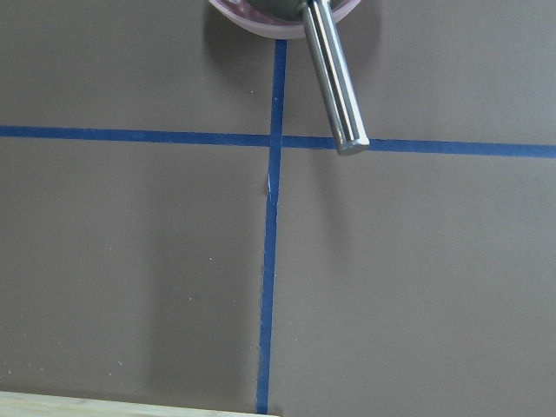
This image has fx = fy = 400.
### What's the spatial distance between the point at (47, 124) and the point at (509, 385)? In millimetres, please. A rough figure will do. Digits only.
455

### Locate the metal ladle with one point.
(334, 78)

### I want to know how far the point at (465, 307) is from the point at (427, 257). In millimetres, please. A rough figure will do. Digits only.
51

